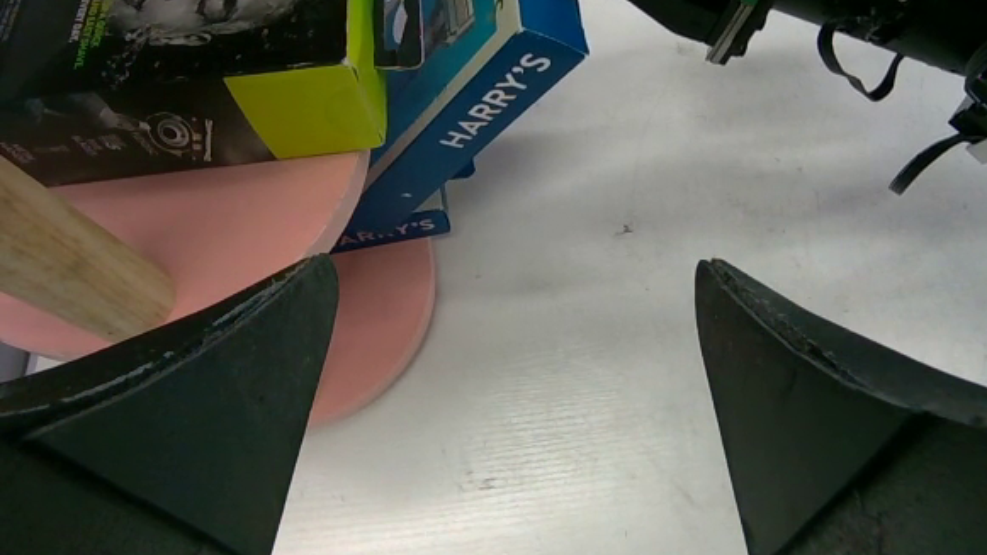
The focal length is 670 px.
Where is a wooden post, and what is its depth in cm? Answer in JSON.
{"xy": [65, 265], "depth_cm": 19.3}
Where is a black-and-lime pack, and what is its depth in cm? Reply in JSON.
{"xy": [179, 36], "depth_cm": 23.5}
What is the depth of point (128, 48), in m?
0.23
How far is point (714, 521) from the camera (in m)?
0.38
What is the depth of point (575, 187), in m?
0.49
